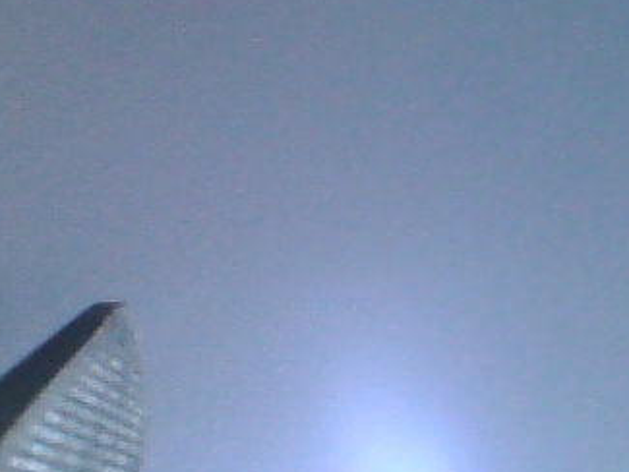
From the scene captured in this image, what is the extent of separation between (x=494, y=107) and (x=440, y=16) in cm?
4.2

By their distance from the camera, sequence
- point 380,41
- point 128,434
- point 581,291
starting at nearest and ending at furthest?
point 128,434
point 380,41
point 581,291

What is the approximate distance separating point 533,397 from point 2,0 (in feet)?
0.908

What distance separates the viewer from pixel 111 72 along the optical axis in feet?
1.085

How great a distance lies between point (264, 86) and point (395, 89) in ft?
0.149

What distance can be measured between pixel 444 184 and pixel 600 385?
0.139 meters

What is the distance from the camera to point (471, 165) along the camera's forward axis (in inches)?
13.68

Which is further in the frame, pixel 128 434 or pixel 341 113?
pixel 341 113

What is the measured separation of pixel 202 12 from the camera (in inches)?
12.22

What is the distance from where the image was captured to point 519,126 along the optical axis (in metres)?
0.334

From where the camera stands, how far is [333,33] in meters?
0.314

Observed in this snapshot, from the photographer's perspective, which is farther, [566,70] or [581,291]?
[581,291]

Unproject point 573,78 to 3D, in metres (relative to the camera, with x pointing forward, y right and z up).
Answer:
(0.318, 0.089, 0.053)

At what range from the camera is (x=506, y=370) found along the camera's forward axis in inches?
16.75

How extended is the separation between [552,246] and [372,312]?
8.1 cm

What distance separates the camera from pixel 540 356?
418mm

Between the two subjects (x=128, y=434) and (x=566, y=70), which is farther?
(x=566, y=70)

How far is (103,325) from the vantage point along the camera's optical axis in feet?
0.367

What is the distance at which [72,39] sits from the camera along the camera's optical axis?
323mm

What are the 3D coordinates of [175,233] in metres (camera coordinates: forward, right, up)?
(0.380, -0.053, 0.002)

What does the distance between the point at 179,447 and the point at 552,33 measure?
25.4 centimetres

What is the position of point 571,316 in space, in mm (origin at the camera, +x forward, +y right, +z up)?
(398, 107, -34)

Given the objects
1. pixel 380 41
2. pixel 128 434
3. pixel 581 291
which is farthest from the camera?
pixel 581 291
